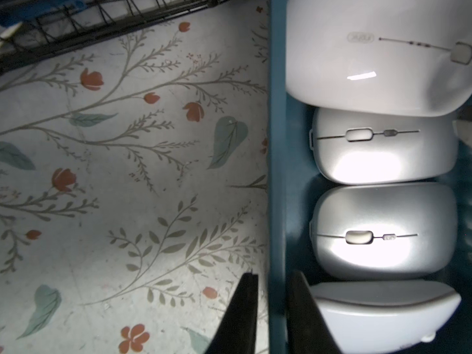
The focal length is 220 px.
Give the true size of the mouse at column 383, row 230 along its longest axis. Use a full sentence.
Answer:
The length of the mouse at column 383, row 230 is about 9.5 centimetres.
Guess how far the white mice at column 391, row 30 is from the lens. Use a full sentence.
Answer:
The z-distance from the camera to the white mice at column 391, row 30 is 9.9 centimetres.
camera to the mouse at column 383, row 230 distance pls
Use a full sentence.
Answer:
Looking through the camera, the mouse at column 383, row 230 is about 12.7 centimetres away.
